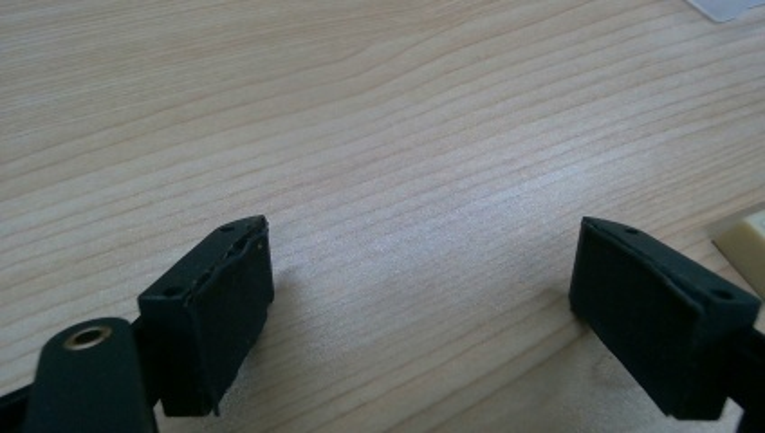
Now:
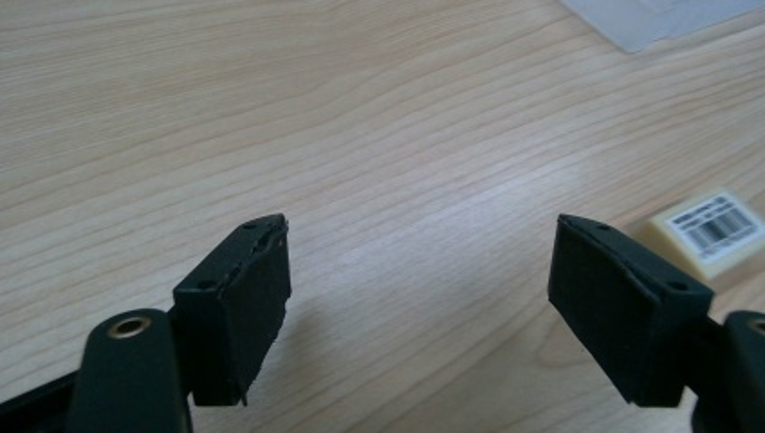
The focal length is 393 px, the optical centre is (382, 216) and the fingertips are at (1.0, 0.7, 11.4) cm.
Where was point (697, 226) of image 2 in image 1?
out of view
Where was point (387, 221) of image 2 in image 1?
[425, 205]
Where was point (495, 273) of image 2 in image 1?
[548, 271]
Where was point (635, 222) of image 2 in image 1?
[719, 222]
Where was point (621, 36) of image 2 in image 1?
[707, 4]
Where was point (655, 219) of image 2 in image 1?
[751, 218]
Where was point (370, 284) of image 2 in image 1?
[404, 275]
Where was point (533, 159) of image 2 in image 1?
[596, 143]
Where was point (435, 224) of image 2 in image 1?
[481, 212]
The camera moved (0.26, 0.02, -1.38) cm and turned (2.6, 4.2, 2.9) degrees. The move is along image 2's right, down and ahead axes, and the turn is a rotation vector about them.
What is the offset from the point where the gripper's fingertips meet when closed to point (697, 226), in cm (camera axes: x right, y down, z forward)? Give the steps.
Same point in image 1: out of view, so can't triangulate
Depth by eye ≈ 11.8 cm
Right of the camera = (x − centre x) × depth / focal length = (697 − 382) × 11.8 / 393 = 9.5 cm
Down from the camera = (y − centre y) × depth / focal length = (226 − 216) × 11.8 / 393 = 0.3 cm
Offset = (right, down, depth) − fingertips = (9.5, 0.3, 11.8) − (1.0, 0.7, 11.4) = (8.5, -0.4, 0.4) cm
Would closing now pinch that exact spot? no
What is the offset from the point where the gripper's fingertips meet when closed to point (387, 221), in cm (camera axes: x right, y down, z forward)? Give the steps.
Same point in image 1: (425, 205)
Lens distortion: small
Without the rotation = (425, 205) rotated by (-2.6, -4.2, -2.9) degrees = (396, 221)
Parallax in x = 396 − 387 = 9 px, too small to triangulate
Depth by eye ≈ 13.1 cm
Right of the camera = (x − centre x) × depth / focal length = (387 − 382) × 13.1 / 393 = 0.2 cm
Down from the camera = (y − centre y) × depth / focal length = (221 − 216) × 13.1 / 393 = 0.2 cm
Offset = (right, down, depth) − fingertips = (0.2, 0.2, 13.1) − (1.0, 0.7, 11.4) = (-0.8, -0.5, 1.7) cm
Would closing now pinch that exact spot? no
